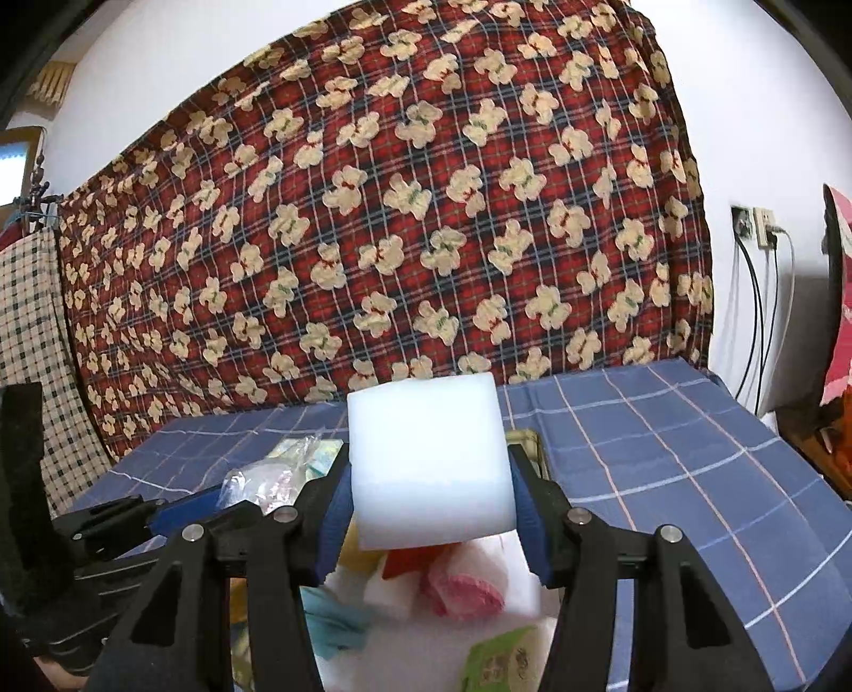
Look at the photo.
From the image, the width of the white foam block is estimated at 5.0 centimetres.
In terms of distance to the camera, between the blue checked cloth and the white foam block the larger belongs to the blue checked cloth.
